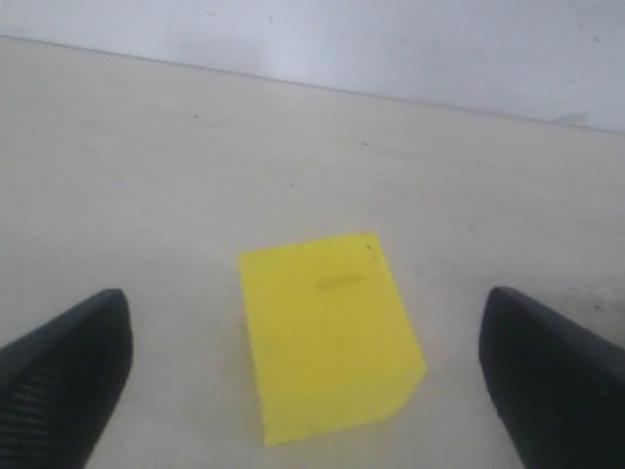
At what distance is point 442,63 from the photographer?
0.333 metres

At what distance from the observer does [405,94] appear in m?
0.359

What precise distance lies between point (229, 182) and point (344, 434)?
0.524ft

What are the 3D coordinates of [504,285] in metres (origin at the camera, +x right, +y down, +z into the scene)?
(0.105, 0.040, 0.263)

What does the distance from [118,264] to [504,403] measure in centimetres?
21.5

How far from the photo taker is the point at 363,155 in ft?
1.055

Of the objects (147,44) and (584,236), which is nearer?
(584,236)

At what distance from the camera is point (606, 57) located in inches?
12.18

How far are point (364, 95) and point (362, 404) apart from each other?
23.7 cm

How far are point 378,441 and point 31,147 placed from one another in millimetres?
267

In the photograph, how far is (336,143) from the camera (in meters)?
0.328

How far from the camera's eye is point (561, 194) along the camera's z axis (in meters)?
0.308

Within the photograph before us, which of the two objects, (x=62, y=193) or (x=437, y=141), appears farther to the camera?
(x=437, y=141)

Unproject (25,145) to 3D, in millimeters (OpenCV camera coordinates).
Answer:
(-180, -43, 308)

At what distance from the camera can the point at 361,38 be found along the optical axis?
0.330 m

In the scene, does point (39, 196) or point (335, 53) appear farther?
point (335, 53)

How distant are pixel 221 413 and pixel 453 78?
0.865 ft

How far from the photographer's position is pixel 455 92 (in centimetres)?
35.0

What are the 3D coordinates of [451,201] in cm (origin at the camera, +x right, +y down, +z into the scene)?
(8.7, -0.7, 29.9)

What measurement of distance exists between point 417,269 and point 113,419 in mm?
194

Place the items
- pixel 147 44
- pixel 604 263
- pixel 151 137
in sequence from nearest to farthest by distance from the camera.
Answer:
pixel 604 263 < pixel 151 137 < pixel 147 44

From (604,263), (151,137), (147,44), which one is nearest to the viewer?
(604,263)

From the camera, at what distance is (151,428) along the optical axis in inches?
8.22
